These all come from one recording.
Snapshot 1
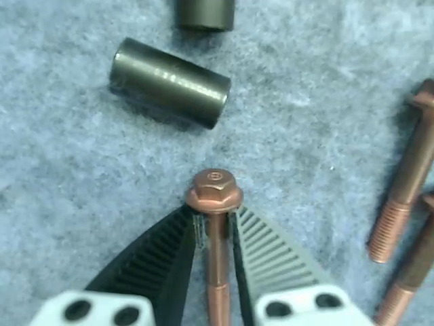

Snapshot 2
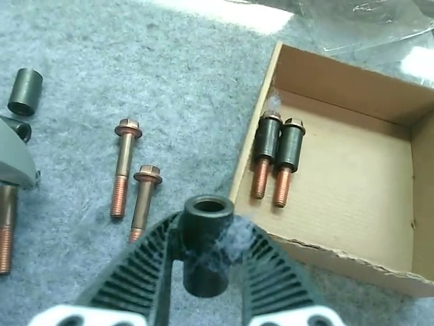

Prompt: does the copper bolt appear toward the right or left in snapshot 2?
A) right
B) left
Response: B

